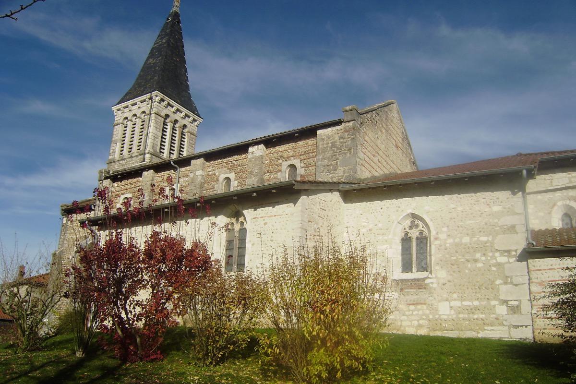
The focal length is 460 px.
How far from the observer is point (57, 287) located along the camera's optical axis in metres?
12.8

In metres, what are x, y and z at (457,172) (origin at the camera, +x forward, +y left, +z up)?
(12.87, -4.78, 0.55)

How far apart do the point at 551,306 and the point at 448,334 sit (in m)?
2.71

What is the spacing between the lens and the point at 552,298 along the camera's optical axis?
10.5 m

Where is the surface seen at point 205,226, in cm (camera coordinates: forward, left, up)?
(1505, 272, -115)

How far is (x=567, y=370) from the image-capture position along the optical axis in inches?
324

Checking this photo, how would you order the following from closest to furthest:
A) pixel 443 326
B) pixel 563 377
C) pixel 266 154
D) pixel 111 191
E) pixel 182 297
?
pixel 563 377
pixel 182 297
pixel 443 326
pixel 266 154
pixel 111 191

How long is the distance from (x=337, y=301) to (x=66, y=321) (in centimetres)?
1094

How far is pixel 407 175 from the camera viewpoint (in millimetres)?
14891

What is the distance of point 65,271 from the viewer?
472 inches

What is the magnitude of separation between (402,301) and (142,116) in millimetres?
23291

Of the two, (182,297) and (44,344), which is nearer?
(182,297)

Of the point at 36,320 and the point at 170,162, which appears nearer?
the point at 36,320

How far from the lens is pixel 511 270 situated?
11359 mm

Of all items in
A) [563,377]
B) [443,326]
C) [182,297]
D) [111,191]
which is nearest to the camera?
[563,377]

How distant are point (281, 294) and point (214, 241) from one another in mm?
6420

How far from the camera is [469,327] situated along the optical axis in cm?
1148

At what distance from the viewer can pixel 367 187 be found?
45.8 ft

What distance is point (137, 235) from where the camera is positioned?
55.2 feet

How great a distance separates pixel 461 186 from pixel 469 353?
4.85m

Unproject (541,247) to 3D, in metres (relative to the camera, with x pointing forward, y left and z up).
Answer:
(10.77, -6.00, -1.32)

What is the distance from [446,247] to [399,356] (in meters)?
4.06

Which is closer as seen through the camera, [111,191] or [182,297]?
[182,297]
